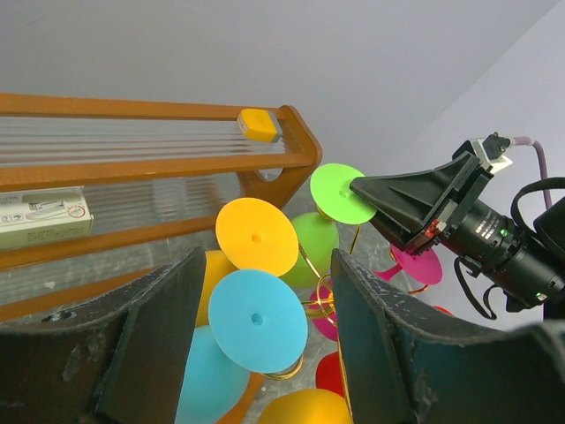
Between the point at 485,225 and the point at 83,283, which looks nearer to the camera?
the point at 485,225

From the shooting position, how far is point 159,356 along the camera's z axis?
0.330 feet

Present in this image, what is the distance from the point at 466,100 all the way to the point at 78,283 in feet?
3.018

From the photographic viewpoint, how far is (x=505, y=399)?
0.043 m

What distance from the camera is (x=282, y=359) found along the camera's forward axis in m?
0.229

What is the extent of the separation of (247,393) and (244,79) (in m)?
0.555

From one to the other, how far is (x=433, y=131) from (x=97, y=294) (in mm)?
864

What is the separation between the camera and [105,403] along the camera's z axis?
72 mm

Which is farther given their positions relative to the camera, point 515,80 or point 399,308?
point 515,80

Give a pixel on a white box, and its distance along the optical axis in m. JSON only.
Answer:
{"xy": [40, 216], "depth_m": 0.360}

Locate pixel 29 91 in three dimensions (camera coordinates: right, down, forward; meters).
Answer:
(-0.415, -0.202, 0.562)

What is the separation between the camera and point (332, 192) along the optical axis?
35.4 cm

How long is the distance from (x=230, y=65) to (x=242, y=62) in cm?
2.2

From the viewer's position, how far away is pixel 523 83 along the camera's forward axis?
747 mm

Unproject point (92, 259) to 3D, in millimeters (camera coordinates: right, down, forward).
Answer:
(-303, 72, 549)

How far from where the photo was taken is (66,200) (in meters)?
0.386

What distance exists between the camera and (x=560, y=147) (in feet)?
2.266

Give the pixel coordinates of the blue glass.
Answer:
(256, 318)

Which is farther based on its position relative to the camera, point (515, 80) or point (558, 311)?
point (515, 80)
